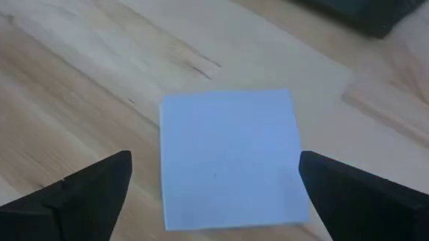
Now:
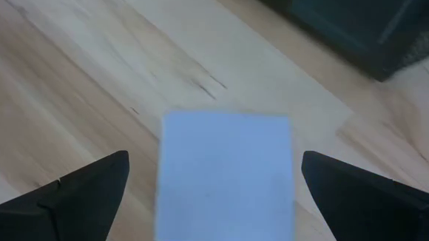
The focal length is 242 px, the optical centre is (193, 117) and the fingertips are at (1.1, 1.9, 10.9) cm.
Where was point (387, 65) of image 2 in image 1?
[386, 21]
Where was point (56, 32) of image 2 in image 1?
[45, 34]
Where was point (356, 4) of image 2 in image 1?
out of view
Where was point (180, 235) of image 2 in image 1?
[190, 220]
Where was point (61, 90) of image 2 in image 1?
[55, 90]
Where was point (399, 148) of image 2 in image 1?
[409, 104]
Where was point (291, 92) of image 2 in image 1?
[289, 64]
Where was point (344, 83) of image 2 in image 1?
[342, 47]
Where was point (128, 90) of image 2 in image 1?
[122, 81]
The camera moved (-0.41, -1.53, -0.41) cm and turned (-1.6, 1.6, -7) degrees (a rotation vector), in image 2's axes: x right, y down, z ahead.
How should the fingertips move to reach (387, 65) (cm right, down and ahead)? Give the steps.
Match in image 1: (386, 21)
Lens distortion: small
Corrected for the turn = (386, 21) rotated by (1.6, -1.6, 7) degrees = (387, 39)
Shift in y = 39 - 65 = -26 px
Pixels from centre = 39 - 117 = -78 px
Depth = (focal length * move down - pixels from centre * move ahead) / shift = (242 * (-1.53) - (-78) * (-0.41)) / (-26) = (-370.26 - 31.98) / (-26) = -402.24 / (-26) = 15.5 cm
Right of the camera: about 12.6 cm
Down from the camera: about -3.4 cm
Offset = (right, down, depth) - fingertips = (12.6, -3.4, 15.5) - (1.1, 1.9, 10.9) = (11.5, -5.3, 4.6) cm
Would the fingertips close on that exact spot? no
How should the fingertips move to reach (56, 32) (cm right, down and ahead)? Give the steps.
Match in image 1: (45, 34)
Lens distortion: small
Corrected for the turn = (45, 34) rotated by (1.6, -1.6, 7) degrees = (46, 6)
Shift in y = 6 - 32 = -26 px
Pixels from centre = 6 - 117 = -111 px
Depth = (focal length * move down - pixels from centre * move ahead) / shift = (242 * (-1.53) - (-111) * (-0.41)) / (-26) = (-370.26 - 45.51) / (-26) = -415.77 / (-26) = 16.0 cm
Right of the camera: about -9.2 cm
Down from the camera: about -5.7 cm
Offset = (right, down, depth) - fingertips = (-9.2, -5.7, 16.0) - (1.1, 1.9, 10.9) = (-10.3, -7.6, 5.1) cm
Would the fingertips close on that exact spot? no
